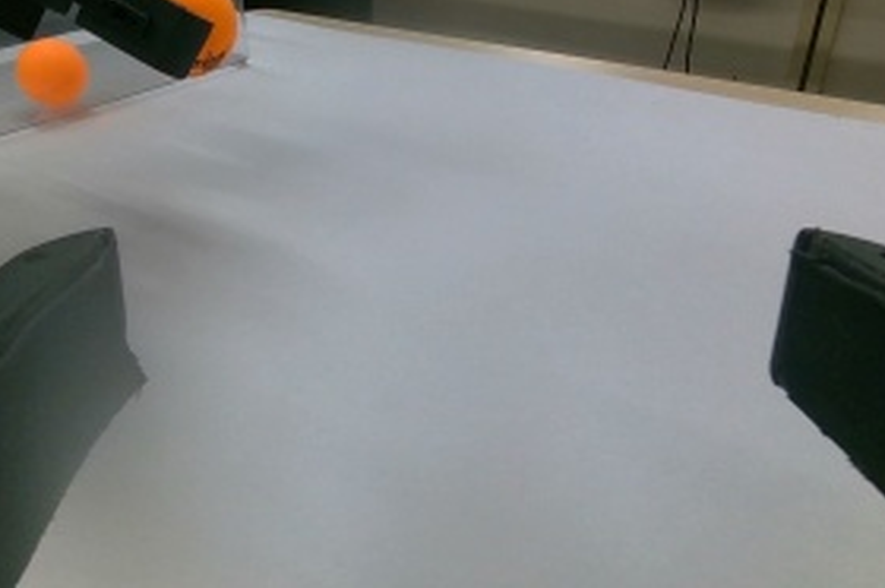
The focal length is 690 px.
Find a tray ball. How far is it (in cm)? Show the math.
Pixel: (52, 71)
Edge pixels: (52, 39), (52, 112)
Size in pixels = 112 - 39 = 73 px
Actual size ≈ 4.1 cm
Distance = focal length · actual size / size in pixels = 690 · 4.1 / 73 = 38.8 cm
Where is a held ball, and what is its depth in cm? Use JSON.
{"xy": [194, 7], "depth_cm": 24.4}
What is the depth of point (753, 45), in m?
1.39
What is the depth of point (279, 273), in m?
0.26
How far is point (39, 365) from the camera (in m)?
0.07
